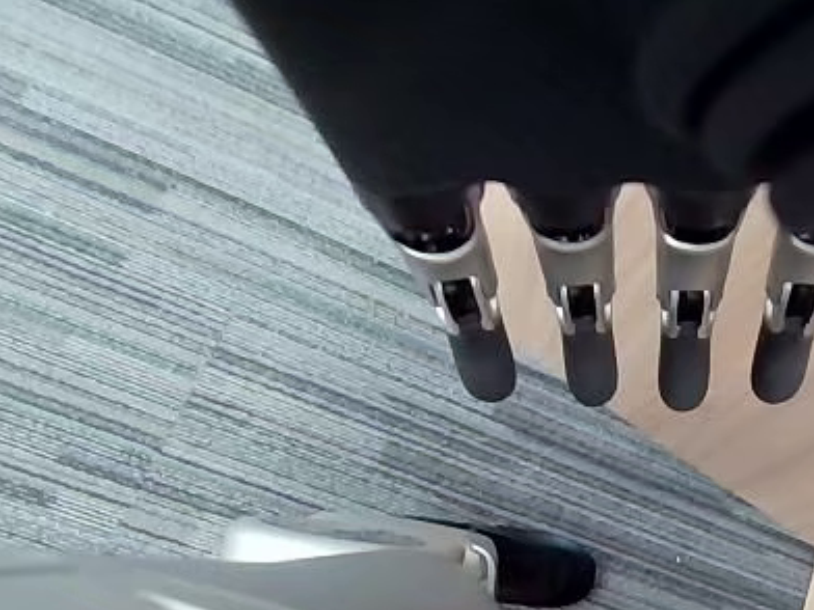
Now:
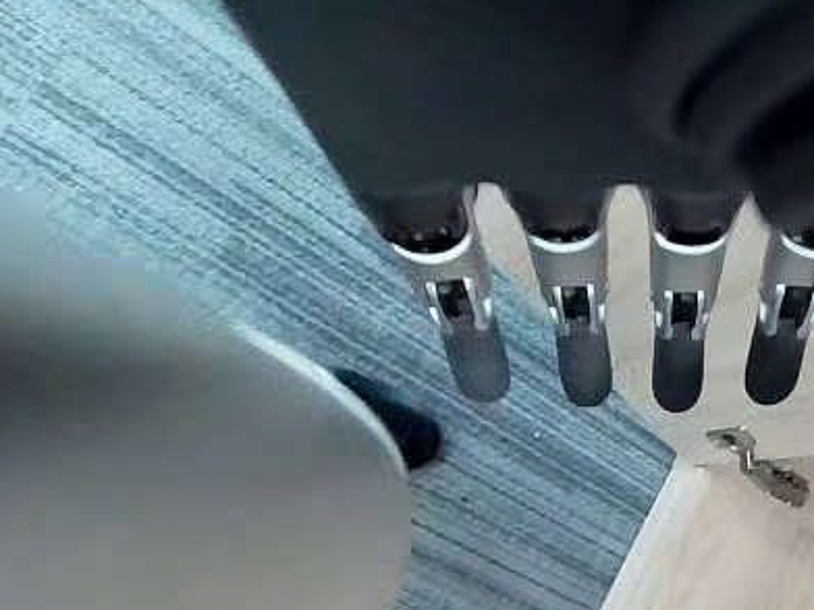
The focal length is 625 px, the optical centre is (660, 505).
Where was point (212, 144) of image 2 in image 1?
[361, 366]
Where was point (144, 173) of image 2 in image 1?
[308, 404]
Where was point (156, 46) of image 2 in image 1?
[304, 295]
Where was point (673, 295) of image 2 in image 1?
on the gripper
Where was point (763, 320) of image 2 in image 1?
on the gripper
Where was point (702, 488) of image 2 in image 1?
out of view
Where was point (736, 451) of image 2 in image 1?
out of view
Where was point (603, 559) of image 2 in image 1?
out of view
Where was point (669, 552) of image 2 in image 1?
out of view
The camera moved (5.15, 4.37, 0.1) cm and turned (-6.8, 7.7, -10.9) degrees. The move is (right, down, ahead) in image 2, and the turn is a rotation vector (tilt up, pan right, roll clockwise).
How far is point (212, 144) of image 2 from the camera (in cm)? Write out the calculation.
Match in image 1: (361, 366)
Lens distortion: small
Corrected for the turn = (361, 366) rotated by (6.8, -7.7, 10.9) degrees = (279, 201)
Shift in x = 279 − 212 = 67 px
Pixels from centre = 279 − 660 = -381 px
Depth = (focal length × move right − pixels from centre × move ahead) / shift = (625 × 5.15 − (-381) × 0.1) / 67 = (3218.75 − (-38.1)) / 67 = 3256.85 / 67 = 48.6 cm
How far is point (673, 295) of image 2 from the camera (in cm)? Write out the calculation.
Match in image 1: it moves with the camera, so can't triangulate
Depth by eye ≈ 14.7 cm
